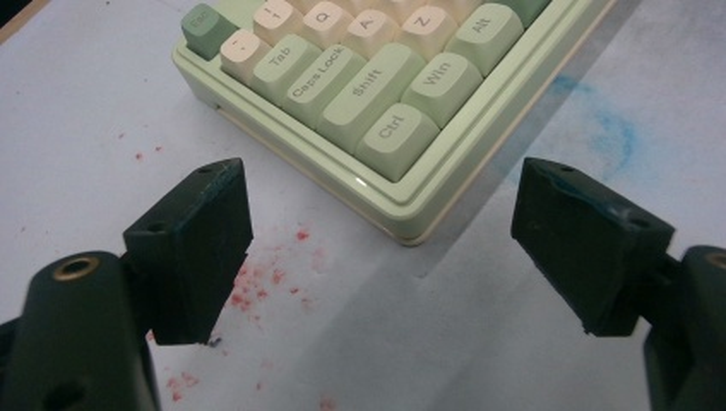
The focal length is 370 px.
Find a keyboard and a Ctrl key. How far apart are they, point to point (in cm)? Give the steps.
Keyboard: at (384, 89), depth ≈ 12.0 cm
Ctrl key: at (394, 142), depth ≈ 11.1 cm
Gap across the image ≈ 1.9 cm
Depth gap = 12.0 − 11.1 = 0.9 cm
Distance = √(gap across the image² + depth gap²) = √(1.9² + 0.9²) = 2.1 cm
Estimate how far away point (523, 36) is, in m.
0.12
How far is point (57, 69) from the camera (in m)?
0.25
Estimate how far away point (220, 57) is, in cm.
15.5
